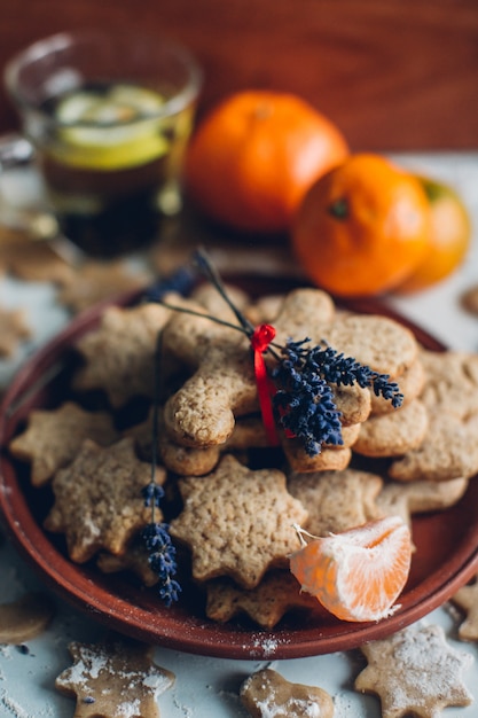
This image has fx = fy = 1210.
1. Distance of the peeled tangerine segment near <357, 569> from the lens? Give it in meters.
about 0.432 metres
2. How far off is the star-shaped cookie near <237, 522> from whoever took this picture? Give it in meters.
about 0.458 metres
3. Hey, which is nearer the camera, the point at <269, 522> or the point at <432, 47>?
the point at <269, 522>
4. How far is the lavender sprig near <151, 500> from me, looking through this camera? Give it in meters.
about 0.461 metres
5. From where this photo was taken, how far away is the red ribbon? Give it in meters.
about 0.462 metres
6. How far off is the point at <134, 270> from whoever took this picture? Give it in meters.
about 0.641 metres
7. Along the viewing direction, how far away is the point at <124, 280>? Give it in meters.
about 0.629 metres
